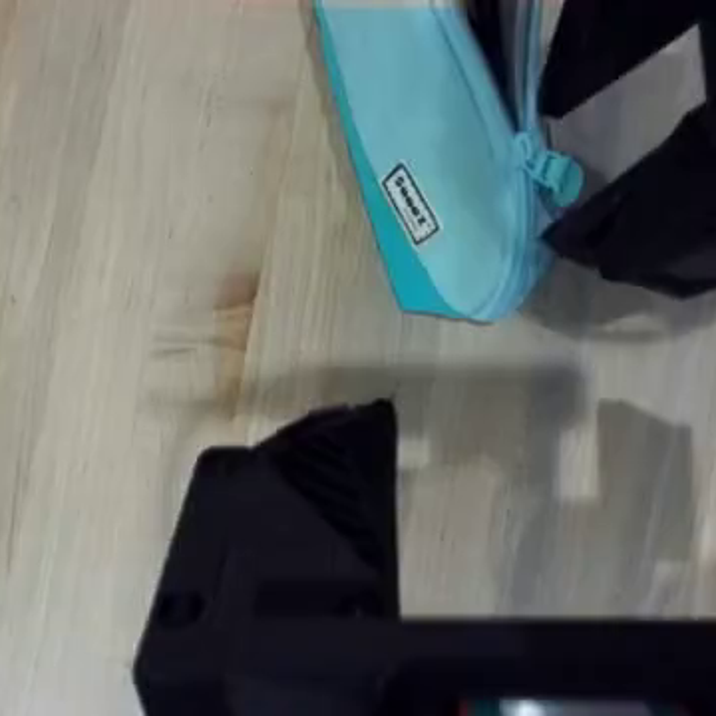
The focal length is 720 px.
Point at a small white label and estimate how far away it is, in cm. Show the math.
Position in the image: (414, 211)
Endpoints: (390, 172), (429, 237)
Span in the image = sqrt((429 - 390)^2 + (237 - 172)^2) = 76 px
Real span: about 3.3 cm
Depth = focal length * real span / span in the image = 720 * 3.3 / 76 = 31.3 cm
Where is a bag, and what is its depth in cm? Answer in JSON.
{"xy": [468, 185], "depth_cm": 27.9}
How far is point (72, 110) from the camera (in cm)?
35.9
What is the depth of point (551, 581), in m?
0.341
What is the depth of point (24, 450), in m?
0.347
